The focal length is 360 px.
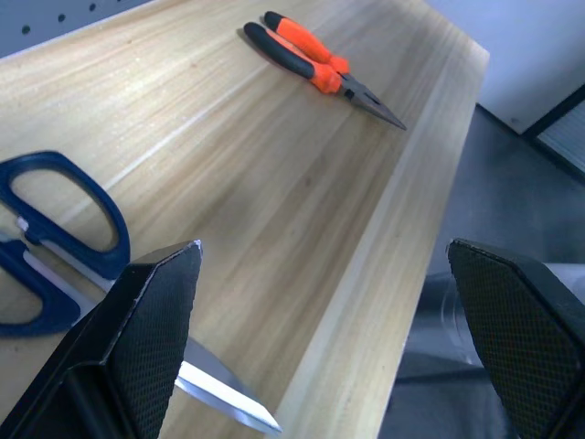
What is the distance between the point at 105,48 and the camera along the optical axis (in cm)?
24.5

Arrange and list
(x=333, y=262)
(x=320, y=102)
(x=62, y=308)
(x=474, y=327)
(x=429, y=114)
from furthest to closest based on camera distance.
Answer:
(x=429, y=114) > (x=320, y=102) > (x=333, y=262) > (x=62, y=308) > (x=474, y=327)

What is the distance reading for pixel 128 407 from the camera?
0.062 m

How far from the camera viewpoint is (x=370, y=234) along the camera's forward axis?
10.24 inches

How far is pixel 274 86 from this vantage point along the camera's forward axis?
0.299 metres

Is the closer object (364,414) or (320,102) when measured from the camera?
(364,414)

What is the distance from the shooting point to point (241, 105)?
272mm

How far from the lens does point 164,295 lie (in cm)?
7.7

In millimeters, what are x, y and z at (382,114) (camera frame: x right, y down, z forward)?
(80, -94, 318)

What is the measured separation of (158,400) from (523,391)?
72 millimetres

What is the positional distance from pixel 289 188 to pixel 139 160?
97 mm

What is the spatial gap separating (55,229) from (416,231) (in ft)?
0.760

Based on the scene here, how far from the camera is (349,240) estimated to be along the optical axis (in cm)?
25.0

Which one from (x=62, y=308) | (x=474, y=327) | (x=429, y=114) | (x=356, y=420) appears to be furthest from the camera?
(x=429, y=114)

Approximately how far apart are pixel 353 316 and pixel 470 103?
326mm

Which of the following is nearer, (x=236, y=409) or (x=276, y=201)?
(x=236, y=409)

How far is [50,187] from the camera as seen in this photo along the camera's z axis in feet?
0.591

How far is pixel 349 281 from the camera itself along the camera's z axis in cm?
23.3

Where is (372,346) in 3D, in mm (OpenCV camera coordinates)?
(47, 74, 212)

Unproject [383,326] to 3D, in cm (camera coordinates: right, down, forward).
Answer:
(5.6, 6.5, 22.2)

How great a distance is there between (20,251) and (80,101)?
10.7cm

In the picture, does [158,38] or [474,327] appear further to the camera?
[158,38]
